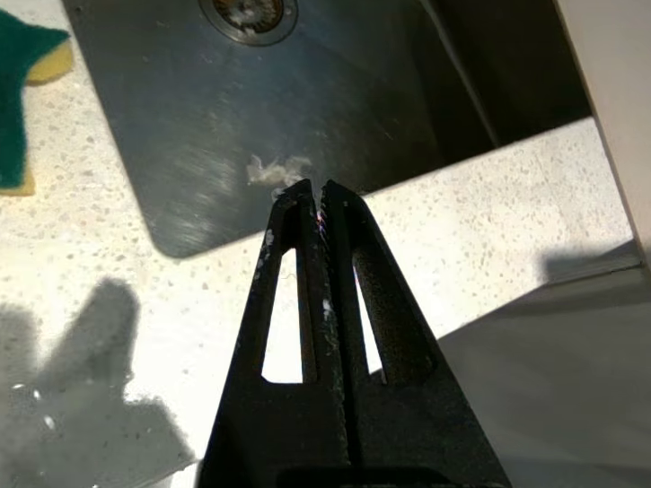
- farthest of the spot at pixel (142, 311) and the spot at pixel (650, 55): spot at pixel (650, 55)
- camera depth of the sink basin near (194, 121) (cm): 57
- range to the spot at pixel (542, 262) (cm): 42
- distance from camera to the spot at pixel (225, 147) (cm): 57
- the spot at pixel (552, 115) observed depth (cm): 65
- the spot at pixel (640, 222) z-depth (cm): 46
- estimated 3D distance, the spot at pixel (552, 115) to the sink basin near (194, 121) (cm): 38
